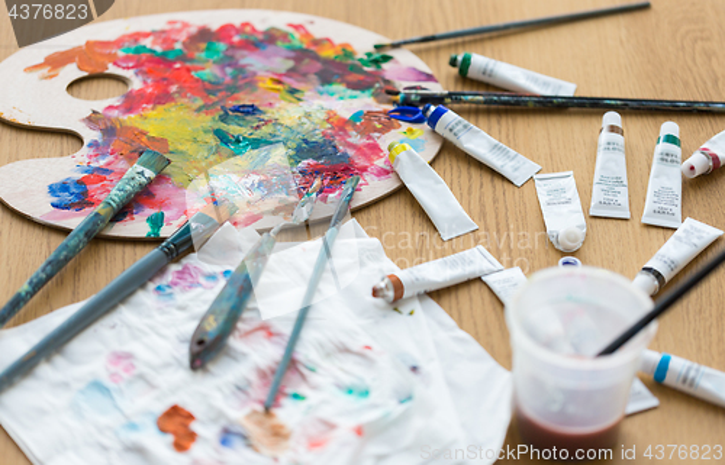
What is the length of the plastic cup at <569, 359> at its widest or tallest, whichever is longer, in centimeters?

Around 9.8 cm long.

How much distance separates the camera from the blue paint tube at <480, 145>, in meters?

Depth: 0.660 m.

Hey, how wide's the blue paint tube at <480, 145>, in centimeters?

I'd put it at 1.9 cm.

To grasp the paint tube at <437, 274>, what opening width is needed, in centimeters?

1.8 cm

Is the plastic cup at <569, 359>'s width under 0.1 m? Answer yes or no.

yes

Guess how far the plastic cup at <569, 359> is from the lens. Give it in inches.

Somewhere near 17.5 in.

